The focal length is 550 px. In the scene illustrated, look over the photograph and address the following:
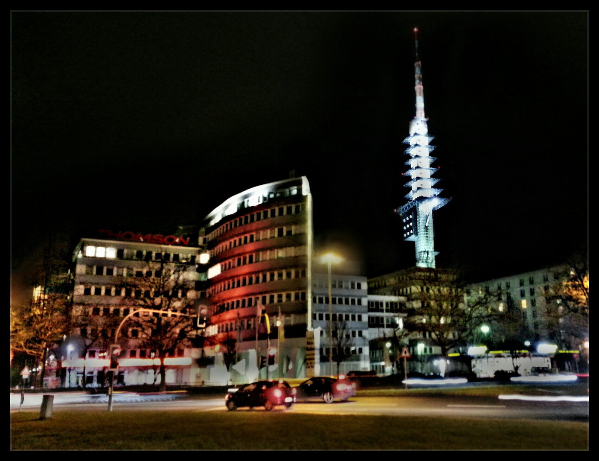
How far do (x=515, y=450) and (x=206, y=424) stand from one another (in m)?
11.1

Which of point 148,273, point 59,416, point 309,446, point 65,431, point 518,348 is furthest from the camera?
point 518,348

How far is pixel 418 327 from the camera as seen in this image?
5594 centimetres

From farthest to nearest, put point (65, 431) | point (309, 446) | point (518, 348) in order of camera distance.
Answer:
1. point (518, 348)
2. point (65, 431)
3. point (309, 446)

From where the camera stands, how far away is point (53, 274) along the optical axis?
216 feet

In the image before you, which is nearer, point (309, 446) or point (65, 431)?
point (309, 446)

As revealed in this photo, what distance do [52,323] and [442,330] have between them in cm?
4075

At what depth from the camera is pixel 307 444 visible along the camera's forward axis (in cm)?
1531

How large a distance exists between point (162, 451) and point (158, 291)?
44.8 meters

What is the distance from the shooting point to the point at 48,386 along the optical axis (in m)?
71.5

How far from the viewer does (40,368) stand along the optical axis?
74.6 metres

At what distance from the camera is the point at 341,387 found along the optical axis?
2950cm

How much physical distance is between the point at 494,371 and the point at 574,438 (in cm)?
6320

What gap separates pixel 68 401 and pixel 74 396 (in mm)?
6508

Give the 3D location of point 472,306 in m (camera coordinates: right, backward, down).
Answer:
(17.59, -56.12, 7.74)

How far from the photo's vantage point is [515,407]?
77.8ft

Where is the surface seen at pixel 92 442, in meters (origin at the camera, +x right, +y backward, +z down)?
(-6.31, -16.84, 6.45)

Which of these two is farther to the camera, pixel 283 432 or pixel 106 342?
pixel 106 342

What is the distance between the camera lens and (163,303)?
66.5 metres

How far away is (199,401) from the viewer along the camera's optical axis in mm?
35781

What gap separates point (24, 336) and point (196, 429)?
142 feet

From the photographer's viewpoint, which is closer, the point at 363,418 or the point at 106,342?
the point at 363,418

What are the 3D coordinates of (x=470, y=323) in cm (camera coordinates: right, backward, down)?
(1845, -5962, 1007)
